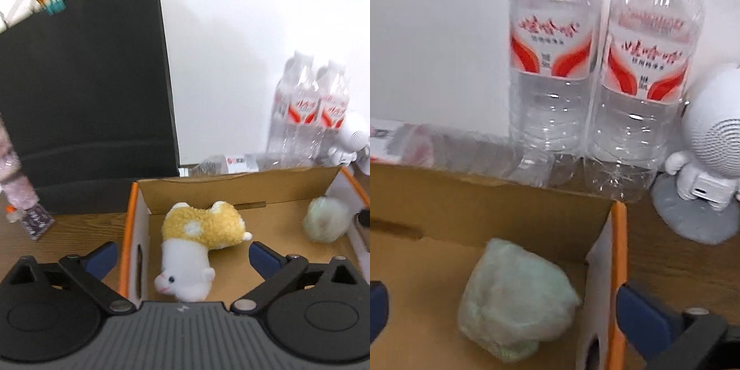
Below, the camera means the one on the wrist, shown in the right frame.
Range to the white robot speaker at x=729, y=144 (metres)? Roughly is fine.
0.27 m

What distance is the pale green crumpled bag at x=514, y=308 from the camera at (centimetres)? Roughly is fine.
22 cm

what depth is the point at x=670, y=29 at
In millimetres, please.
239 mm

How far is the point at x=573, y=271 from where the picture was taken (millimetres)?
288 mm

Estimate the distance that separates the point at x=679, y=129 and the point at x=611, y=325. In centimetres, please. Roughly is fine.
17 cm

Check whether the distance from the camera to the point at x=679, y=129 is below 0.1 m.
no

